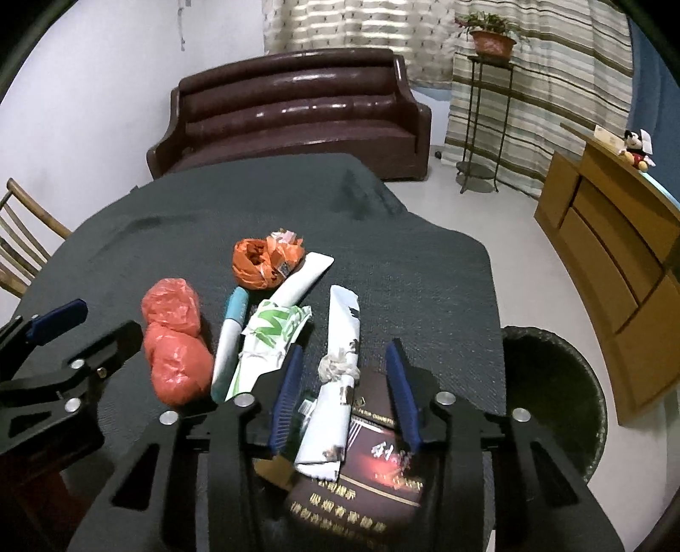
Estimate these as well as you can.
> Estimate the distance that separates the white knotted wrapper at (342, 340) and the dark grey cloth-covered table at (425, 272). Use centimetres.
about 10.2 cm
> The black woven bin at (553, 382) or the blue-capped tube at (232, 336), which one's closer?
the blue-capped tube
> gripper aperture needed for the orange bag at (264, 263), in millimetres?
about 38 mm
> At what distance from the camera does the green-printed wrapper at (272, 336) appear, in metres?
about 0.142 m
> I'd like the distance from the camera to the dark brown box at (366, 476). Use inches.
about 3.4 in
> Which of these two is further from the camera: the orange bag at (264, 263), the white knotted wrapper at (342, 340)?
the orange bag
